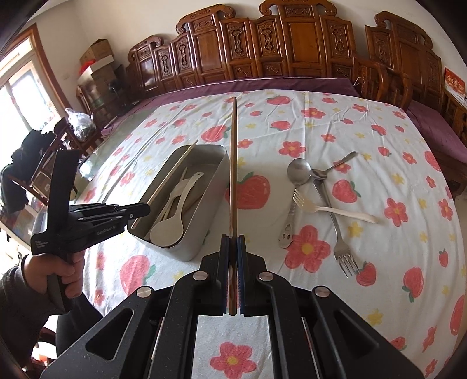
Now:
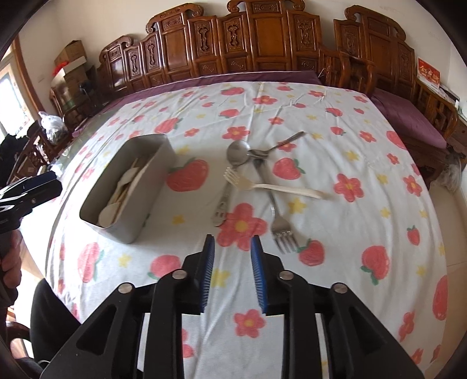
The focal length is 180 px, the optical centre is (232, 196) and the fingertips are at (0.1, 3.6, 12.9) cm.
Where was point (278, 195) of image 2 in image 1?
[339, 218]
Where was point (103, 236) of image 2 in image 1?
[155, 251]
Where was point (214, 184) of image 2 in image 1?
[277, 203]
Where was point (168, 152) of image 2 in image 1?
[227, 165]
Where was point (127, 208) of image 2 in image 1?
[190, 226]
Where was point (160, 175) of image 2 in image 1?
[219, 190]
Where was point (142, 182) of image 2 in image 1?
[204, 198]
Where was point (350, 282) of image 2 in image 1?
[393, 300]
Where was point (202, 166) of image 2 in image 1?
[263, 183]
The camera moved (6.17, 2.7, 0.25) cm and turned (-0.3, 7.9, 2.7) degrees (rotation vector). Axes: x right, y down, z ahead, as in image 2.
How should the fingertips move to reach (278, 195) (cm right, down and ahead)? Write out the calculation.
In image 1: (339, 218)
Lens distortion: too large to triangulate
Estimated depth ≈ 25.4 cm
Right of the camera = (x − centre x) × depth ÷ focal length = (278 − 232) × 25.4 ÷ 180 = 6.5 cm
Down from the camera = (y − centre y) × depth ÷ focal length = (195 − 196) × 25.4 ÷ 180 = -0.1 cm
From the fingertips = (right, down, depth) − fingertips = (6.5, -0.1, 25.4) − (0.1, 3.6, 12.9) = (6.4, -3.7, 12.5) cm
Would closing now pinch that exact spot? no
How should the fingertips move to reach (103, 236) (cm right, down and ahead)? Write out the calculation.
In image 1: (155, 251)
Lens distortion: too large to triangulate
Estimated depth ≈ 25.5 cm
Right of the camera ≈ -22.9 cm
Down from the camera ≈ 7.1 cm
From the fingertips = (right, down, depth) − fingertips = (-22.9, 7.1, 25.5) − (0.1, 3.6, 12.9) = (-23.0, 3.5, 12.6) cm
Would closing now pinch that exact spot? no
